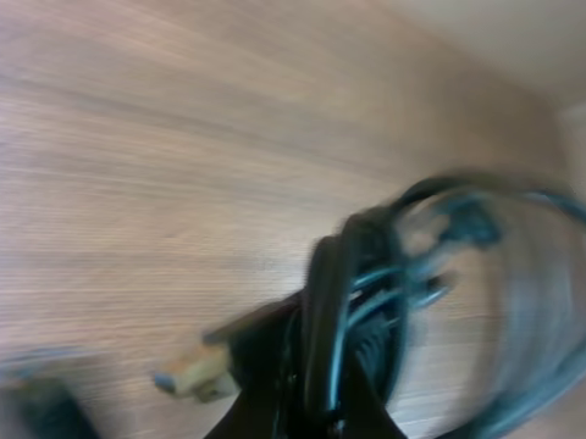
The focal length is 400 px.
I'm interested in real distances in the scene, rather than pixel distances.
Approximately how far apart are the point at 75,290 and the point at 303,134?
22.1cm

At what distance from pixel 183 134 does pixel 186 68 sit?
0.181 feet

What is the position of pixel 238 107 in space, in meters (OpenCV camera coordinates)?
(-0.044, -0.092, 0.328)

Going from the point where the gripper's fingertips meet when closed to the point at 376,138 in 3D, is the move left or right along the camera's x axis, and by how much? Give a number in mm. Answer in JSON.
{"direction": "right", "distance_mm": 86}

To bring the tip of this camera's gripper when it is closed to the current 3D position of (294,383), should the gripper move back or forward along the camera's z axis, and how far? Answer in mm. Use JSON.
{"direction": "back", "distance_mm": 17}

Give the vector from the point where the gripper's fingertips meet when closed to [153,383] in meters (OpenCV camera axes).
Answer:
(-0.090, 0.067, 0.152)

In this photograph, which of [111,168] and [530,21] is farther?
[530,21]

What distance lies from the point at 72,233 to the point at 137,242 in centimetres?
3.7

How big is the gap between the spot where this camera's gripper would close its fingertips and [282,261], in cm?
22.5

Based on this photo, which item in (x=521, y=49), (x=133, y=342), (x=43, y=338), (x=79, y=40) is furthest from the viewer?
(x=521, y=49)

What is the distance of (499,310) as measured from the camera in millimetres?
482

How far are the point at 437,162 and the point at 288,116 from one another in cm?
21.7

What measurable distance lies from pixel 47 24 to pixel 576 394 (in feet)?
2.455

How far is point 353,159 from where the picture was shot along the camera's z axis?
1.288 ft

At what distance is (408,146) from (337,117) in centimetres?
10.6

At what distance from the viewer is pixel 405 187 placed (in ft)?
1.415

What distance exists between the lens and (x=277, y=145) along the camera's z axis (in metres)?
0.342

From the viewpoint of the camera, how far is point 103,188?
0.256 m

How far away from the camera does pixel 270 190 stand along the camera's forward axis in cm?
32.8

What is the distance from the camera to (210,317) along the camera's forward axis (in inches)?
10.89

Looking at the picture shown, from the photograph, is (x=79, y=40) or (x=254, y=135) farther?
(x=254, y=135)

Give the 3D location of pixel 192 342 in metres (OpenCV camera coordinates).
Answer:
(-0.067, 0.081, 0.265)

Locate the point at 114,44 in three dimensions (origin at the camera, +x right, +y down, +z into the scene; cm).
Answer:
(-12.4, -12.2, 28.0)

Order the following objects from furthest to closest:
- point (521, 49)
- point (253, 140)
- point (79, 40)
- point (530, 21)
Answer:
point (521, 49) → point (530, 21) → point (253, 140) → point (79, 40)

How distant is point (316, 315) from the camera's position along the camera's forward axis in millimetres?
86

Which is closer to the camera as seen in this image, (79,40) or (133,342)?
(133,342)

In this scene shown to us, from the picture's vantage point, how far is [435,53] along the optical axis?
52.8cm
